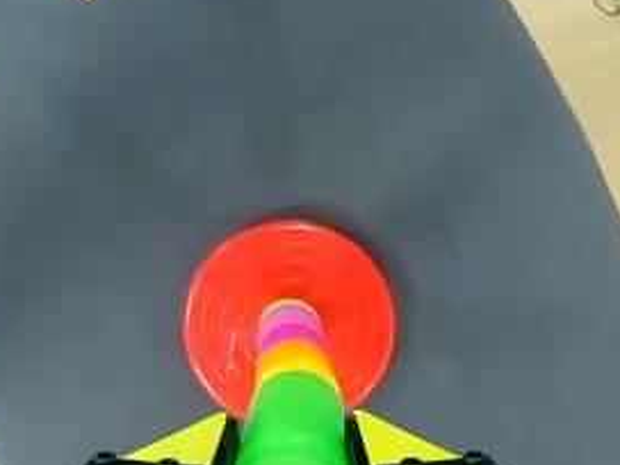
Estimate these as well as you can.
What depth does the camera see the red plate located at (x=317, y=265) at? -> 37.9 cm
